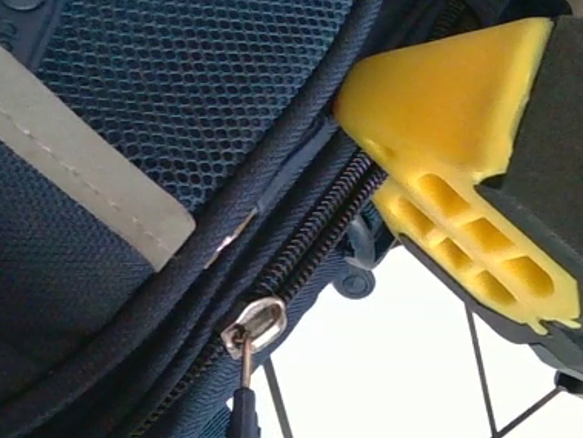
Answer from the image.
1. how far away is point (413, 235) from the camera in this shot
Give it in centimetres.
14.9 centimetres
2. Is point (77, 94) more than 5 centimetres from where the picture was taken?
Yes
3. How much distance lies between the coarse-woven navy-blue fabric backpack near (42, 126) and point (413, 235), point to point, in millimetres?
89 millimetres
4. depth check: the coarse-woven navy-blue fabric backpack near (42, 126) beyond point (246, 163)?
No
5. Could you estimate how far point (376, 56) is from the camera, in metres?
0.139 metres
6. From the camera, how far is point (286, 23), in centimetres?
11.8 centimetres
